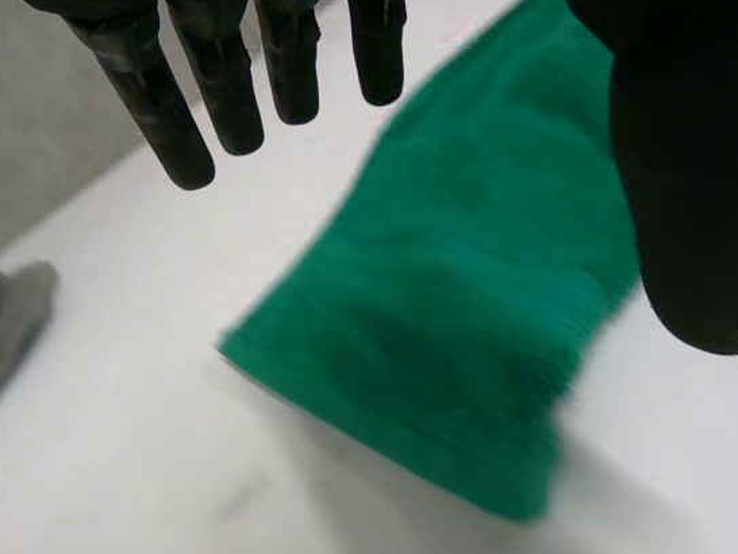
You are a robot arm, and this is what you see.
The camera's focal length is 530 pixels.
Need depth of the surface at (162, 393) from the camera. roughly 307 millimeters
From the camera, how far is the surface at (571, 389)? roughly 208 millimeters
I need to know: is the surface at (115, 437) nearer the camera than the surface at (587, 456) is? Yes or no? no
Report the depth value at the surface at (377, 131). roughly 406 millimeters
Is the surface at (318, 316) located more distant from the camera compared to the surface at (385, 395)? Yes or no? yes
What's the distance between the surface at (377, 131) and the surface at (587, 456)? roughly 289 millimeters
